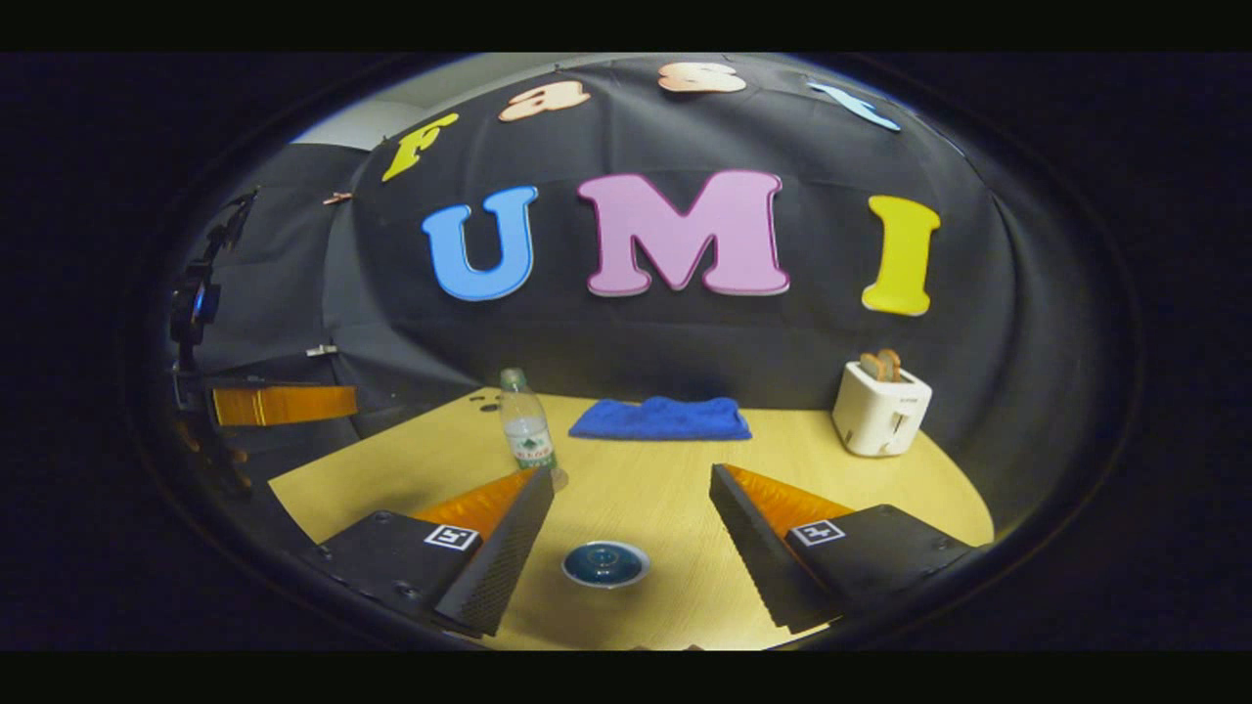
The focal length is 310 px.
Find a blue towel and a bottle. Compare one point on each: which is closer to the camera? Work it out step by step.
Blue towel: at (667, 418), depth ≈ 60.9 cm
Bottle: at (523, 418), depth ≈ 38.5 cm
Compare the depths: 38.5 < 60.9
Closer: bottle
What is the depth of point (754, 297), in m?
0.548
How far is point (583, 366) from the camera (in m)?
0.699
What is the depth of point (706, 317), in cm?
58.6
